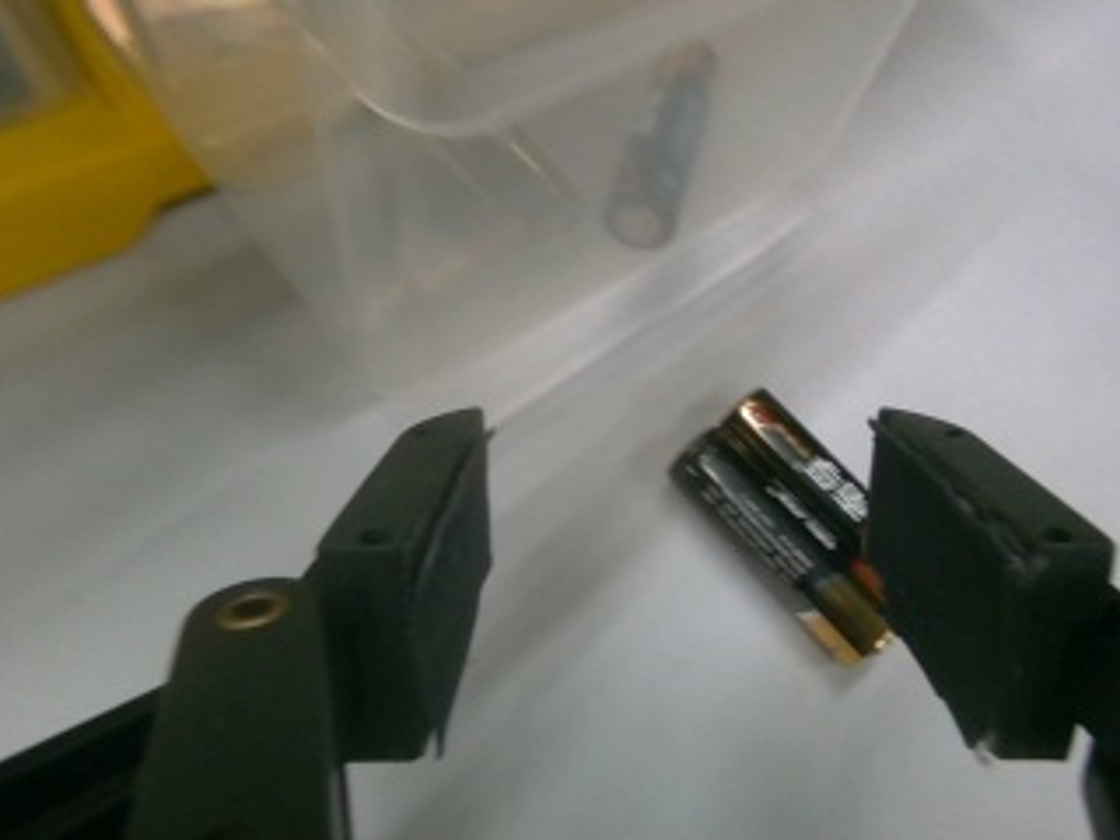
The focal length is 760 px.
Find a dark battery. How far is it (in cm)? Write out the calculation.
Pixel: (733, 488)
Edge pixels: (695, 446), (877, 649)
Apparent span = sqrt((877 - 695)**2 + (649 - 446)**2) = 273 px
True span ~ 4.8 cm
Distance from the camera = focal length * true span / apparent span = 760 * 4.8 / 273 = 13.4 cm
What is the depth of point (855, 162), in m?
0.208
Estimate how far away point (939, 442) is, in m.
0.090
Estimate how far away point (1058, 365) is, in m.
0.186
